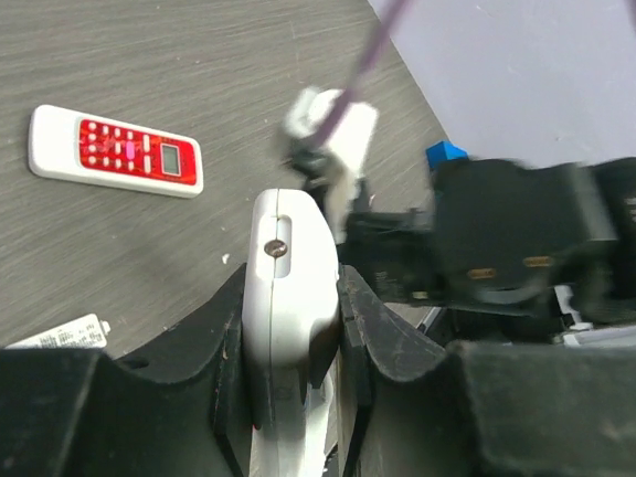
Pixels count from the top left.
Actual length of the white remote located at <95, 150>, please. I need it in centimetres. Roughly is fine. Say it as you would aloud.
Thirteen centimetres.
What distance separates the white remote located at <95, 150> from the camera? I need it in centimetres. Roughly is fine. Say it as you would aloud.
Thirty-five centimetres.
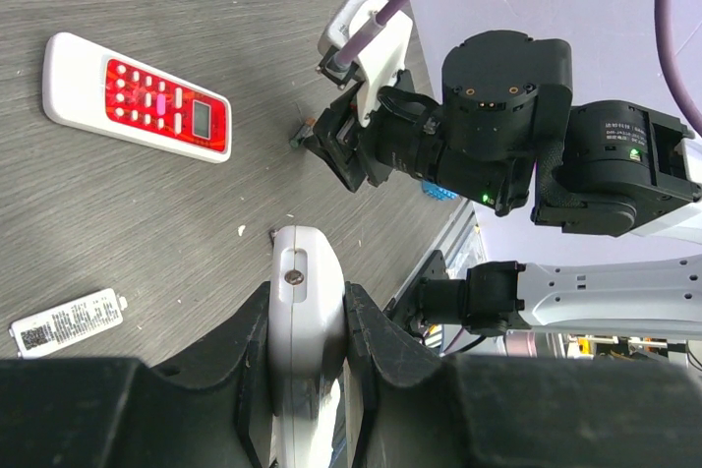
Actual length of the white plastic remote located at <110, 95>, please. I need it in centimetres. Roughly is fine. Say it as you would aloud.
Thirteen centimetres.
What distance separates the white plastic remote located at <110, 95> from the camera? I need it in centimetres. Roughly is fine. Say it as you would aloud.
Twenty-seven centimetres.
